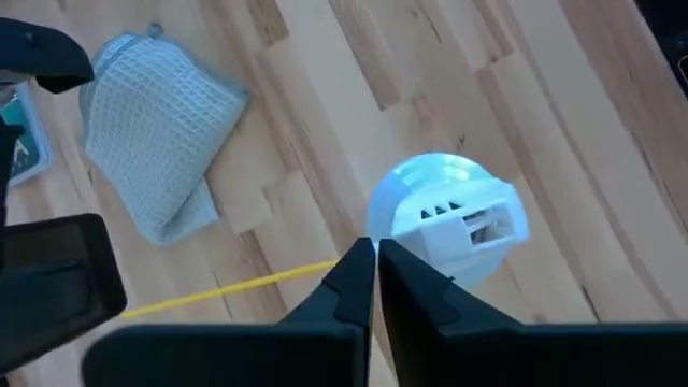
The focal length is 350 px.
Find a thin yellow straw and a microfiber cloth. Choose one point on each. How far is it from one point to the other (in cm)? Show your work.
Thin yellow straw: pixel (261, 281), depth ≈ 33.9 cm
Microfiber cloth: pixel (161, 111), depth ≈ 30.4 cm
Offset across the image ≈ 17.6 cm
Depth offset = 33.9 − 30.4 = 3.5 cm
Total distance = √(offset across the image² + depth offset²) = √(17.6² + 3.5²) = 17.9 cm
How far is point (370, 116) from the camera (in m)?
0.323
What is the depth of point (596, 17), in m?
0.295
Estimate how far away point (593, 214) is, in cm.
29.4
